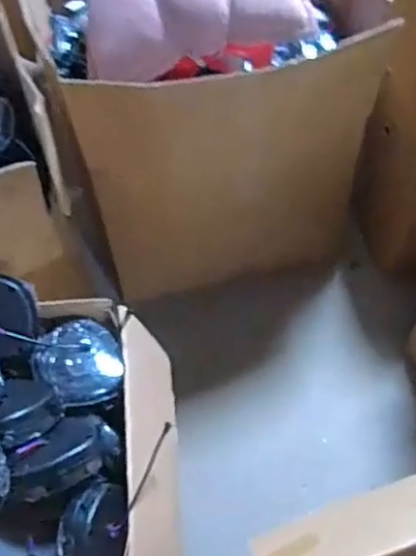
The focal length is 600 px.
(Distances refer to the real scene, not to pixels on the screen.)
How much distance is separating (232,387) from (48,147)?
0.872 meters

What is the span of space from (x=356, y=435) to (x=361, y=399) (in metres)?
0.102

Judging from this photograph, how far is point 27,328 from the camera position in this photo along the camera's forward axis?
982 mm

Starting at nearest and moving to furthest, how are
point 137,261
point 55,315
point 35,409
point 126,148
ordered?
point 35,409 → point 55,315 → point 126,148 → point 137,261

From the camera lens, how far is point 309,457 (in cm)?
162.3

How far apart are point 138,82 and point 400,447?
3.623 feet

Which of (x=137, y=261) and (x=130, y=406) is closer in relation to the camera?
(x=130, y=406)

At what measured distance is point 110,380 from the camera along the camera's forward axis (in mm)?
1006

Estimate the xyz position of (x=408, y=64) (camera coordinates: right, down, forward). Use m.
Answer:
(0.470, -0.482, 1.451)

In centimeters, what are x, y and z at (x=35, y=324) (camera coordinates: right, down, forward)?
(-28.0, 8.1, 100.2)

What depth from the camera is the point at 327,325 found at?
1630 mm

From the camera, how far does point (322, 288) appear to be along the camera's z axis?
162.0 centimetres

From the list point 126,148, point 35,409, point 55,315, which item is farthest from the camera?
point 126,148

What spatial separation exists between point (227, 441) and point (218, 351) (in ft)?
0.862

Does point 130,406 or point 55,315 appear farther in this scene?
point 55,315

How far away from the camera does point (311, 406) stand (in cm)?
164.2

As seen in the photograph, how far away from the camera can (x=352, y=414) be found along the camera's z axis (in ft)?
5.266

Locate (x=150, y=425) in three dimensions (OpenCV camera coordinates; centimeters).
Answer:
(-9.3, 24.5, 96.5)

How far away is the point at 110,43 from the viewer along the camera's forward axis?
1026 millimetres

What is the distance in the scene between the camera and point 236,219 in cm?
154.6

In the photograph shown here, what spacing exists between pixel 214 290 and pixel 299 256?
0.798 ft

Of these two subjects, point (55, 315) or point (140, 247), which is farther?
point (140, 247)

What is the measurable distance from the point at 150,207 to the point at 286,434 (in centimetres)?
72.3
